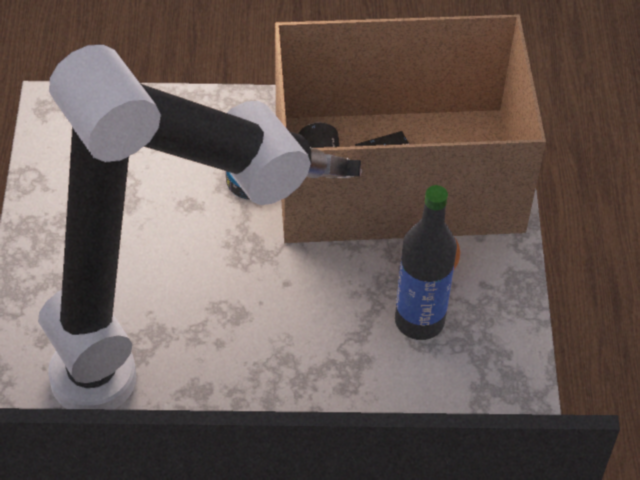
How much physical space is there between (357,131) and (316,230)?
23.7cm

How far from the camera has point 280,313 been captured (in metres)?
2.27

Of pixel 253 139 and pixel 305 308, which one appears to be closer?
pixel 253 139

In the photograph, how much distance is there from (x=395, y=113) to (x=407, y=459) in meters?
0.79

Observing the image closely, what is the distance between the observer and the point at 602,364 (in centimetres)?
308.0

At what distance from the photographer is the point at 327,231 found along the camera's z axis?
7.661 feet

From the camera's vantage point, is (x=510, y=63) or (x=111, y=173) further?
(x=510, y=63)

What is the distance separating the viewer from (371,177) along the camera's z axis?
223.7cm

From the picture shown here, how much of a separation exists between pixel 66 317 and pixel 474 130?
806mm

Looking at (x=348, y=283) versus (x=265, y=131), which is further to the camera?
(x=348, y=283)

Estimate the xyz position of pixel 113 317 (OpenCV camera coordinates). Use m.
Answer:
(-0.284, 0.107, 2.084)

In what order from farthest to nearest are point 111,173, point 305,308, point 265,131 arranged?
point 305,308, point 265,131, point 111,173

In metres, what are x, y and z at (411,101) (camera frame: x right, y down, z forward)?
(0.151, -0.228, 2.491)

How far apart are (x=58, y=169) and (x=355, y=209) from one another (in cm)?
49.7

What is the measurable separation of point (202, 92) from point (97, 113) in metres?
0.83

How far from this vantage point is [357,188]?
2255 mm

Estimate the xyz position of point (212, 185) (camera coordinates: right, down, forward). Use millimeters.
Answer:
(-172, -87, 2418)

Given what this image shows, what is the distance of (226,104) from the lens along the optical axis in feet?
8.28

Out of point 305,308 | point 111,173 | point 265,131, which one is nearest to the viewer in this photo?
point 111,173

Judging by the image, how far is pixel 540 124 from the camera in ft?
7.28

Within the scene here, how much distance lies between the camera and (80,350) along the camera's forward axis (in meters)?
2.04

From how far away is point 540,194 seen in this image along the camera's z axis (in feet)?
10.97

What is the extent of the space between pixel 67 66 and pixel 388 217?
2.321ft
